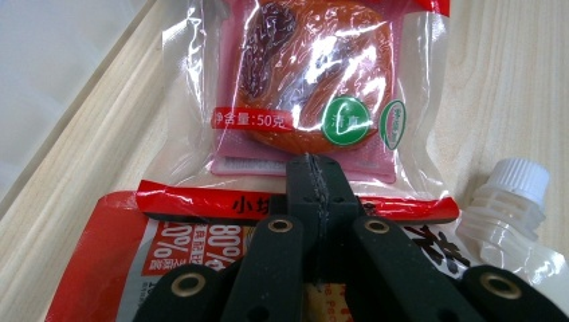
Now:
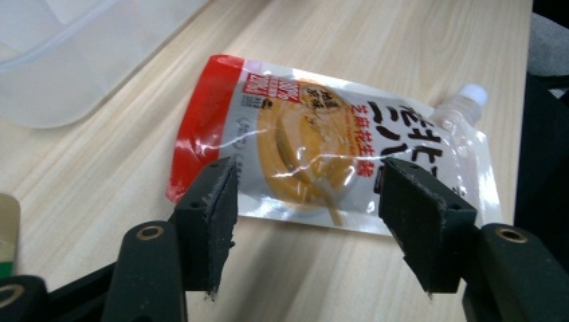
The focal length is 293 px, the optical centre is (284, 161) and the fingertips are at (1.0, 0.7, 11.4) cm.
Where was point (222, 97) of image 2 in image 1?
[104, 296]
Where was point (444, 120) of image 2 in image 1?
[482, 241]
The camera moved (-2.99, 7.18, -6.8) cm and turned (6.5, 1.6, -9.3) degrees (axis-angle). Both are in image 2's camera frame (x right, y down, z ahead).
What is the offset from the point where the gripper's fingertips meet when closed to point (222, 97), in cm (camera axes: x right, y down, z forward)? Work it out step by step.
Same point in image 1: (104, 296)
Lens distortion: small
With the camera's turn undone = (104, 296) rotated by (-6.5, -1.6, 9.3) degrees = (58, 307)
Disparity in y = 307 − 97 = 210 px
Pixels from centre = 307 − 161 = 146 px
Depth = (focal length × move down − pixels from centre × move ahead) / disparity = (293 × 7.18 − 146 × (-6.8)) / 210 = (2103.74 − (-992.8)) / 210 = 3096.54 / 210 = 14.7 cm
Right of the camera = (x − centre x) × depth / focal length = (222 − 284) × 14.7 / 293 = -3.1 cm
Down from the camera = (y − centre y) × depth / focal length = (97 − 161) × 14.7 / 293 = -3.2 cm
From the fingertips = (right, down, depth) − fingertips = (-3.1, -3.2, 14.7) − (1.0, 0.7, 11.4) = (-4.1, -3.9, 3.3) cm
Between the fingers? no
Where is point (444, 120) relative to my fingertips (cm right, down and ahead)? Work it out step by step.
Same point in image 1: (482, 241)
Lens distortion: small
With the camera's turn undone = (482, 241) rotated by (-6.5, -1.6, 9.3) degrees = (460, 308)
Disparity in y = 308 − 120 = 188 px
Pixels from centre = 308 − 161 = 147 px
Depth = (focal length × move down − pixels from centre × move ahead) / disparity = (293 × 7.18 − 147 × (-6.8)) / 188 = (2103.74 − (-999.6)) / 188 = 3103.34 / 188 = 16.5 cm
Right of the camera = (x − centre x) × depth / focal length = (444 − 284) × 16.5 / 293 = 9.0 cm
Down from the camera = (y − centre y) × depth / focal length = (120 − 161) × 16.5 / 293 = -2.3 cm
From the fingertips = (right, down, depth) − fingertips = (9.0, -2.3, 16.5) − (1.0, 0.7, 11.4) = (8.0, -3.0, 5.1) cm
Between the fingers? no
